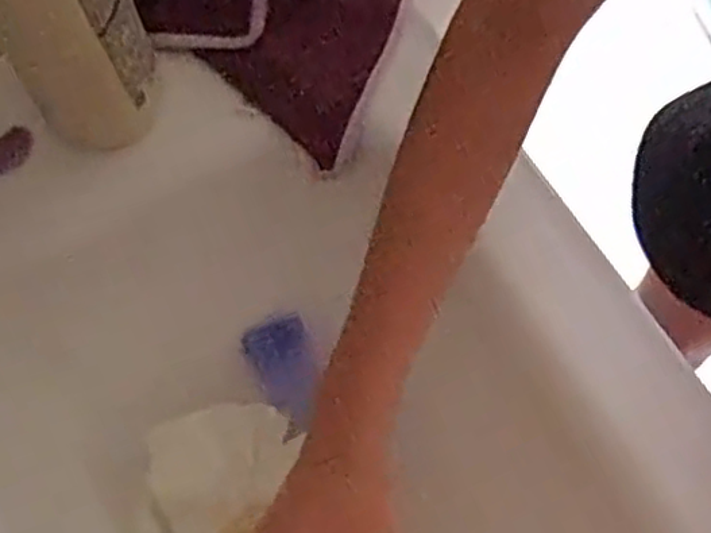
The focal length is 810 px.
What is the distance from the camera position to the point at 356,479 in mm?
424

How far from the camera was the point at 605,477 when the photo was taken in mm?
576

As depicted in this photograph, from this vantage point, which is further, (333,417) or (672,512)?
(672,512)

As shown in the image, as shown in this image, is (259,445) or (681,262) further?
(681,262)

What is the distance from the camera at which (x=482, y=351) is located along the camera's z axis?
599 mm

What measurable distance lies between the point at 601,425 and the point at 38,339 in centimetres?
39.9

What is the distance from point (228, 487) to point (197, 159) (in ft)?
0.72

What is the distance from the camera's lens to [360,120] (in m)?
0.54

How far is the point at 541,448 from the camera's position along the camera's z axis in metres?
0.59

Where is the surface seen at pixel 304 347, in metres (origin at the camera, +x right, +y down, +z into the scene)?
(-0.037, 0.060, 0.586)

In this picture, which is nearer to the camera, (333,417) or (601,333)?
(333,417)

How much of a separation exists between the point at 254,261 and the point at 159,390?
0.373ft

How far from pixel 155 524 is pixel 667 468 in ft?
1.19

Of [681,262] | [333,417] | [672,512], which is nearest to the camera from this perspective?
[333,417]

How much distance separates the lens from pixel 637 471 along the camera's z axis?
573 mm

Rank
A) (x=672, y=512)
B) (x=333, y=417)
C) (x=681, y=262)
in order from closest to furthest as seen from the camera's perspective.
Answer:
(x=333, y=417) < (x=672, y=512) < (x=681, y=262)

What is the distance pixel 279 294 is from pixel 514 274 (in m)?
0.17

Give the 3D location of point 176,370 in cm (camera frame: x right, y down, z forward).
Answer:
(-12.7, 7.5, 57.0)

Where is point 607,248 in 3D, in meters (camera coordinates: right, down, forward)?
(0.475, -0.027, 1.548)

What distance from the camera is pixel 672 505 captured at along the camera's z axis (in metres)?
0.56

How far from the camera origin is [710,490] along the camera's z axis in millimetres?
554

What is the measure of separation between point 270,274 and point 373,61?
0.513 feet

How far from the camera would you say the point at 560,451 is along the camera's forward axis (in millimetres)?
586
